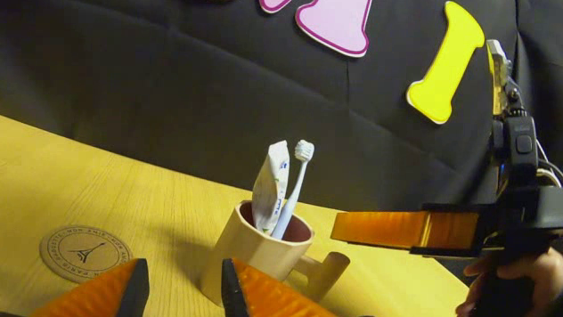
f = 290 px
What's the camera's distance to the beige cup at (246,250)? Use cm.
20.8 centimeters.

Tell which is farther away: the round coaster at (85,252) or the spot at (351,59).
The spot at (351,59).

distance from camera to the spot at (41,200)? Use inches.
8.7 inches.

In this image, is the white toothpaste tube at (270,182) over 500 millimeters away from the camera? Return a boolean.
False

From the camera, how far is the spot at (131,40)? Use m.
0.343 meters.

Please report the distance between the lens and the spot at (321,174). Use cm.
58.1 centimeters.

